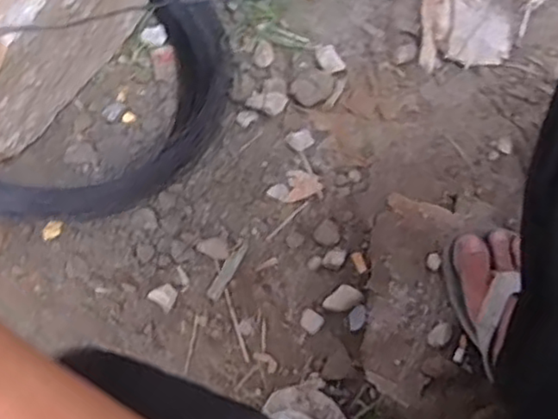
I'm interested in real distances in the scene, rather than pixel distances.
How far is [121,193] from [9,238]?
0.455ft

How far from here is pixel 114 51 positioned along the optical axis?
0.68m

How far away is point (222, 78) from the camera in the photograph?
704mm

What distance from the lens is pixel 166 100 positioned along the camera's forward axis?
2.247 feet

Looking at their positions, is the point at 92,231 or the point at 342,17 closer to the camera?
the point at 92,231

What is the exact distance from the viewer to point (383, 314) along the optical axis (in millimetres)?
665

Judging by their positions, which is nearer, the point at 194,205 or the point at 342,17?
the point at 194,205

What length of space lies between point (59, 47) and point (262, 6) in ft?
0.84

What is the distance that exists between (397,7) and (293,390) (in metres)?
0.43

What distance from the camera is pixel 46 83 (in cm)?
57.6

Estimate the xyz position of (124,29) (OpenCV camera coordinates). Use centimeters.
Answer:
(-16.3, -19.1, 67.2)

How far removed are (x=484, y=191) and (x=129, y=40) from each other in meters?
0.41

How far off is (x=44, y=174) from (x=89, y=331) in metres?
0.17

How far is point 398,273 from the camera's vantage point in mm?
672

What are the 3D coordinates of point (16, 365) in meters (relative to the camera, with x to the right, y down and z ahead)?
(-0.085, 0.050, 0.206)

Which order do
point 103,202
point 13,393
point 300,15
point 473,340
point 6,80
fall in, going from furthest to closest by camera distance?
point 300,15
point 473,340
point 103,202
point 6,80
point 13,393

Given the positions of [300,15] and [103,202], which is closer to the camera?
[103,202]

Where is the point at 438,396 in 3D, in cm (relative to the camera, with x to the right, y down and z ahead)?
(14.6, 17.3, 65.0)

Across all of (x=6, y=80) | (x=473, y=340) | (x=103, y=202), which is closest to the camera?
(x=6, y=80)

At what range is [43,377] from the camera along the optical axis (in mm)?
212

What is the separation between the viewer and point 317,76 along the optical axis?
2.331ft

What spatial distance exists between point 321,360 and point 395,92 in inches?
11.58

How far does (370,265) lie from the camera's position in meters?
0.67
